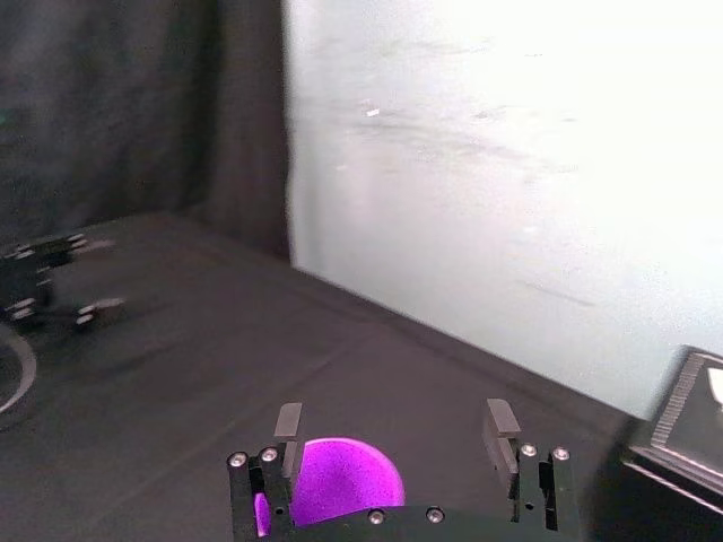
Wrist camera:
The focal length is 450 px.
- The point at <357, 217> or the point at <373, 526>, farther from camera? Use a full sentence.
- Checking the point at <357, 217> against the point at <373, 526>, the farther from the camera turns out to be the point at <357, 217>.
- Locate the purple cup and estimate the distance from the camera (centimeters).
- <333, 487>, 23 centimeters
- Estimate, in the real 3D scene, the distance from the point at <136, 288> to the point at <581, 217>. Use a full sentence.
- The distance of the point at <136, 288> from the point at <581, 217> is about 60 centimeters.
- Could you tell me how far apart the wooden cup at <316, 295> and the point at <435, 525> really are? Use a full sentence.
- There isn't a wooden cup in this view.
